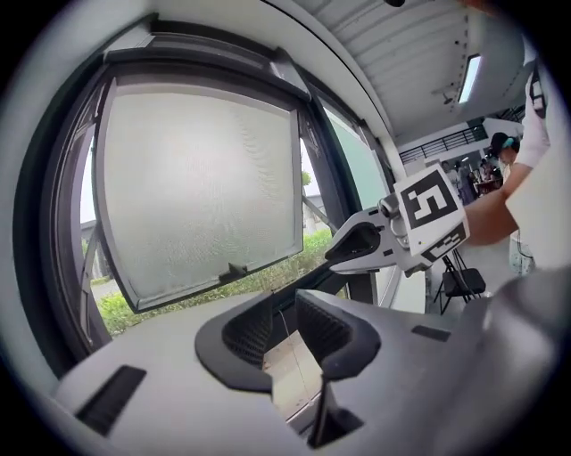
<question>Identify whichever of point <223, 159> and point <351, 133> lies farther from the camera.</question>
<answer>Point <351, 133> is further away.</answer>
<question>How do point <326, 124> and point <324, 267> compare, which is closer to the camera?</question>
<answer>It's point <324, 267>.</answer>
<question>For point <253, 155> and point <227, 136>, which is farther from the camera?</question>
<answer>The more distant is point <253, 155>.</answer>
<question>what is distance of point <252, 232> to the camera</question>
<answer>Point <252, 232> sits about 23 inches away.</answer>
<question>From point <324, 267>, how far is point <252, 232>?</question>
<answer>My estimate is 13 inches.</answer>
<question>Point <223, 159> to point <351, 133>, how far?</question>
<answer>I'd say 55 inches.</answer>
